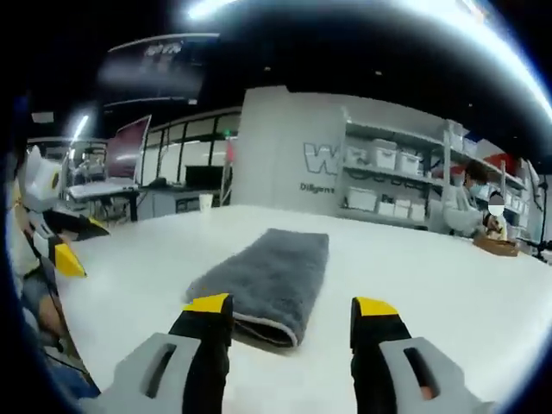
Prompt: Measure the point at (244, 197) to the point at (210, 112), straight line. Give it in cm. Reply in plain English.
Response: The point at (244, 197) and the point at (210, 112) sit about 228.9 centimeters from each other.

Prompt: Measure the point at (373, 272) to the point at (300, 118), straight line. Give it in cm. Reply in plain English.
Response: The point at (373, 272) and the point at (300, 118) sit about 285.1 centimeters from each other.

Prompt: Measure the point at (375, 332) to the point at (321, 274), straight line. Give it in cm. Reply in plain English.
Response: The point at (375, 332) and the point at (321, 274) sit about 24.3 centimeters from each other.

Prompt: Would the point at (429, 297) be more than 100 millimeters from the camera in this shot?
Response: yes

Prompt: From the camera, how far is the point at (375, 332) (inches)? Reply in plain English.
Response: The estimated depth of the point at (375, 332) from the camera is 2.4 inches.

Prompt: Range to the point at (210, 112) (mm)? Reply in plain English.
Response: The distance from the camera to the point at (210, 112) is 3344 millimeters.

